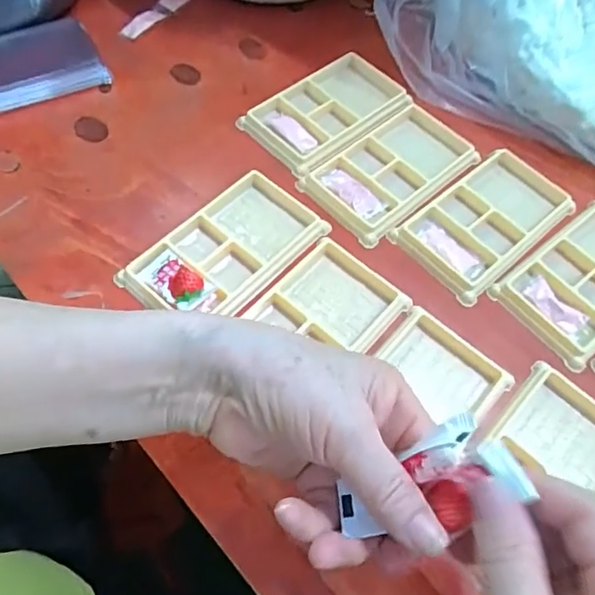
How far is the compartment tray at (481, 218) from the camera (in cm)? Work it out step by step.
Edges: (429, 272), (538, 171)
Real size: about 11.4 cm
Apparent size = sqrt((538 - 429)^2 + (272 - 171)^2) = 149 px
Focal length: about 540 px
Distance = focal length * real size / apparent size = 540 * 11.4 / 149 = 41.3 cm
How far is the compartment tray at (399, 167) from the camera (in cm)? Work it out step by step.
Edges: (331, 216), (444, 124)
Real size: about 11.6 cm
Apparent size = sqrt((444 - 331)^2 + (216 - 124)^2) = 146 px
Distance = focal length * real size / apparent size = 540 * 11.6 / 146 = 42.9 cm
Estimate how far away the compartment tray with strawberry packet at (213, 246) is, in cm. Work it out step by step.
Edges: (150, 309), (293, 197)
Real size: about 12.8 cm
Apparent size = sqrt((293 - 150)^2 + (309 - 197)^2) = 182 px
Distance = focal length * real size / apparent size = 540 * 12.8 / 182 = 38.0 cm
